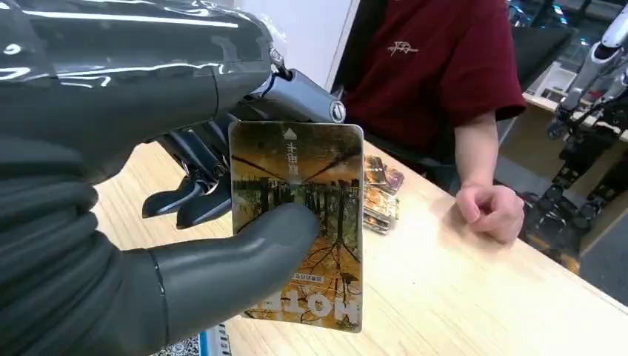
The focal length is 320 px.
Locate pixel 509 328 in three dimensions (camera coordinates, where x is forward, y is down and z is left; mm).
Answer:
(273, 127, -168)

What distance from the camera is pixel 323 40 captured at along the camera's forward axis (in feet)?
1.575

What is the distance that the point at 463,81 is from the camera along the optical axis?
55.2 cm

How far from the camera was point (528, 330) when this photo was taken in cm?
27.7

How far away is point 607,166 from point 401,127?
1.672m

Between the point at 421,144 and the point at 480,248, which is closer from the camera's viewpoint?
the point at 480,248

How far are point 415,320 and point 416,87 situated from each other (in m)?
0.503

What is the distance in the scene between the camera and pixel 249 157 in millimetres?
134

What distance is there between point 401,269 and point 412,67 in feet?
1.536

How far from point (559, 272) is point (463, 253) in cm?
13.9

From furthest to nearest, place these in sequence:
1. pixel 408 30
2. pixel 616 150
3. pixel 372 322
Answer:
pixel 616 150 > pixel 408 30 > pixel 372 322

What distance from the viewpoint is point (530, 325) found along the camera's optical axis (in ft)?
0.931

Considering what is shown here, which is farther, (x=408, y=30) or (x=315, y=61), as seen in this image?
(x=408, y=30)

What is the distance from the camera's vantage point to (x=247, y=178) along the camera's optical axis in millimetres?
136

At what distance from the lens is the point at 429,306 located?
0.265 metres

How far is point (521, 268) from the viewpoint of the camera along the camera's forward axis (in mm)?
356

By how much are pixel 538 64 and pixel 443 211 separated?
42.6 centimetres

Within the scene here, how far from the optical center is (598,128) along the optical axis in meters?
1.540

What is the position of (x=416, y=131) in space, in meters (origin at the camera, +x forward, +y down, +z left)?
(0.691, -0.103, -0.222)

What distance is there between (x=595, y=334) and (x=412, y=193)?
0.729 ft

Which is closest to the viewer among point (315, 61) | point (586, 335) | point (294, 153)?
point (294, 153)

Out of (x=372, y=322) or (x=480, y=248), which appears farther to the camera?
(x=480, y=248)

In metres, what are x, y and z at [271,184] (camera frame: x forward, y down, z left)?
(0.134, 0.002, 0.017)
